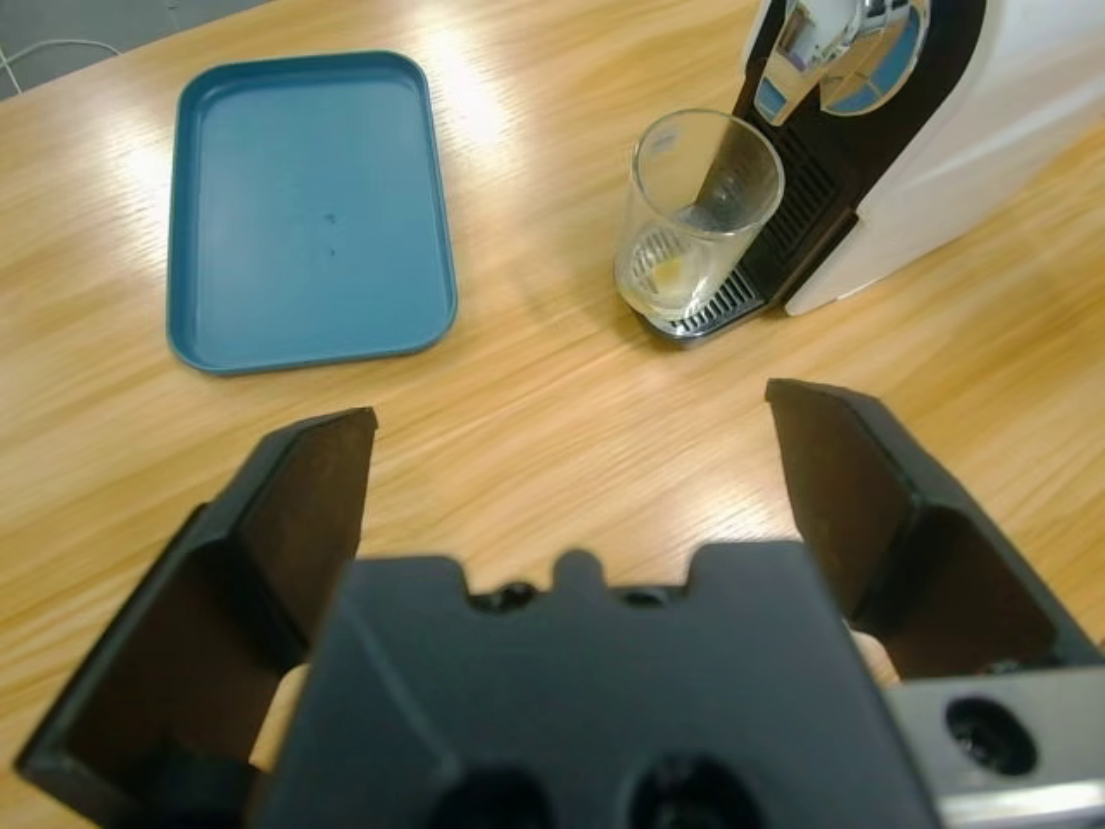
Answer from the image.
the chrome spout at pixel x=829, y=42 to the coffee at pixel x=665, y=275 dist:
0.110 m.
